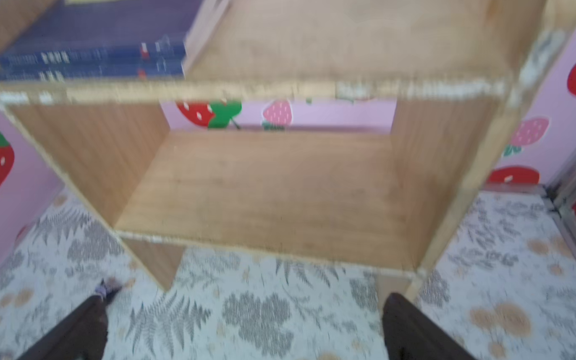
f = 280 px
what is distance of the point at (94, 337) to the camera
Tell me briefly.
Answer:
The point at (94, 337) is at a depth of 84 mm.
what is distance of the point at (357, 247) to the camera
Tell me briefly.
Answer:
The point at (357, 247) is at a depth of 337 mm.
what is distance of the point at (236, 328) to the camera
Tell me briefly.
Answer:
The point at (236, 328) is at a depth of 495 mm.
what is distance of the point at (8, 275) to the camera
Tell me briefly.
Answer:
The point at (8, 275) is at a depth of 561 mm.
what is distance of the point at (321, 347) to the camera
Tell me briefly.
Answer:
The point at (321, 347) is at a depth of 478 mm.
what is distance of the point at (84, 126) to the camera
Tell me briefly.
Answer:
The point at (84, 126) is at a depth of 307 mm.
